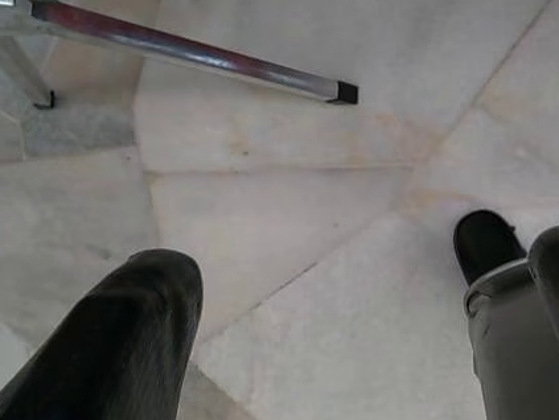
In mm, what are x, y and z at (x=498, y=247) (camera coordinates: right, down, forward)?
(239, 41, 562)

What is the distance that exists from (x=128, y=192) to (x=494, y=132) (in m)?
0.469

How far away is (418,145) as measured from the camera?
2.064 feet

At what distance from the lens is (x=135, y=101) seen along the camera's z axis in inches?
28.70

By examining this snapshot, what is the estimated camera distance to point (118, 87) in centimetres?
73.5

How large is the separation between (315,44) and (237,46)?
9.9 centimetres

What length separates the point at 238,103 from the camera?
0.690 m

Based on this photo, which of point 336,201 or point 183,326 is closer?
point 183,326

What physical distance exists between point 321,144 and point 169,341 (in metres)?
0.591

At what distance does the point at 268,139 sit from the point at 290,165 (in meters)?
0.043

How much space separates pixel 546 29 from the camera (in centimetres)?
59.3

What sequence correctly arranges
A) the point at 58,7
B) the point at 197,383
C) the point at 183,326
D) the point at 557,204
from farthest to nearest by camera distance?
the point at 197,383, the point at 557,204, the point at 58,7, the point at 183,326

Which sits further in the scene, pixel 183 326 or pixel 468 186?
pixel 468 186

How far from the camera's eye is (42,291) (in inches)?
30.50

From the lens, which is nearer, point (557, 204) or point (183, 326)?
point (183, 326)

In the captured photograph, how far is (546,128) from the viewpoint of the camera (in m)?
0.592

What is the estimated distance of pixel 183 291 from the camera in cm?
9.1

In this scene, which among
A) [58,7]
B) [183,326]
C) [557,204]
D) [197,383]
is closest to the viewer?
[183,326]

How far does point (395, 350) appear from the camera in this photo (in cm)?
63.5

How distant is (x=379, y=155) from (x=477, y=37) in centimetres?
17.6

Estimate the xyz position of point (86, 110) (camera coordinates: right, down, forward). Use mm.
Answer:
(-251, -131, 748)

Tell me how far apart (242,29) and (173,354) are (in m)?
0.653

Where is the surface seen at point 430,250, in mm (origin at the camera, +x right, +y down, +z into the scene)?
(180, 48, 624)
